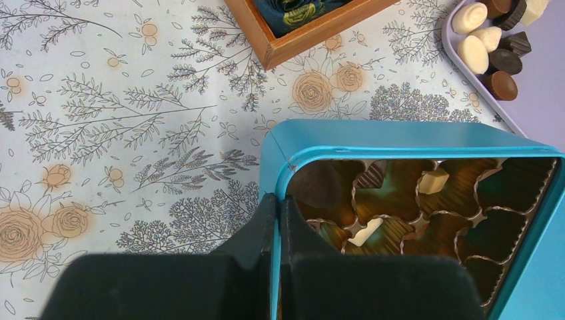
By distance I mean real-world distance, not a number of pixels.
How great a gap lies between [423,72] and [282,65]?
0.487 feet

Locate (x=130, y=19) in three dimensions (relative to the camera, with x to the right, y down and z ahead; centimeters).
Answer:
(-13.4, -12.6, 24.9)

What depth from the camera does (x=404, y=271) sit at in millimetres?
33

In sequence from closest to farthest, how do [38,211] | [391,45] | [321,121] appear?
[321,121]
[38,211]
[391,45]

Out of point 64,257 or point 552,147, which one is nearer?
point 552,147

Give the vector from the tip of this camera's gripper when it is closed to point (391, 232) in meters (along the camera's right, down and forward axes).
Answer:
(0.080, 0.032, 0.058)

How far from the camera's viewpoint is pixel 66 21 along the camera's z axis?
0.240 meters

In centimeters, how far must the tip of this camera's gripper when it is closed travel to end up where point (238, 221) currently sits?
12.0

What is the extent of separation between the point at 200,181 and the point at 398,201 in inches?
6.41

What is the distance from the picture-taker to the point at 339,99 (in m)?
0.278

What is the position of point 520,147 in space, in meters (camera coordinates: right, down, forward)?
(0.138, -0.009, 0.165)

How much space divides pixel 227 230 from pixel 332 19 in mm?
198

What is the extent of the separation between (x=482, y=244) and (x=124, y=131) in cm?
29.8

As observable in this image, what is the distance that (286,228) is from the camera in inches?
3.80

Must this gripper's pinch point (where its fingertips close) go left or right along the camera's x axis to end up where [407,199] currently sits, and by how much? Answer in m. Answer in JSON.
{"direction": "right", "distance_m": 0.089}

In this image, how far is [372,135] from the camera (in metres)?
0.165

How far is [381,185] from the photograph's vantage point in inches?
7.84

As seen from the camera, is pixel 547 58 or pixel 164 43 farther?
pixel 547 58

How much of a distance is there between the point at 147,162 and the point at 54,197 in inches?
3.07

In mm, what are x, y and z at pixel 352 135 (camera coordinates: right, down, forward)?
(39, -16, 161)

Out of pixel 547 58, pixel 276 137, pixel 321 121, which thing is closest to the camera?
pixel 276 137

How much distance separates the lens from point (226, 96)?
26.0cm

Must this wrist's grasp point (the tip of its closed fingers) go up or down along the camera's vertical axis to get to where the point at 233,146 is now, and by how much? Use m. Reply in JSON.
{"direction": "up", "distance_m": 0.034}

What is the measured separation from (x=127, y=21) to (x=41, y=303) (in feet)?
0.805

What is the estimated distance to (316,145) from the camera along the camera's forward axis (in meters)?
0.138

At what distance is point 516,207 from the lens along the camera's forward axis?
0.621ft

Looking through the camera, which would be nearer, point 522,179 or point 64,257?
point 522,179
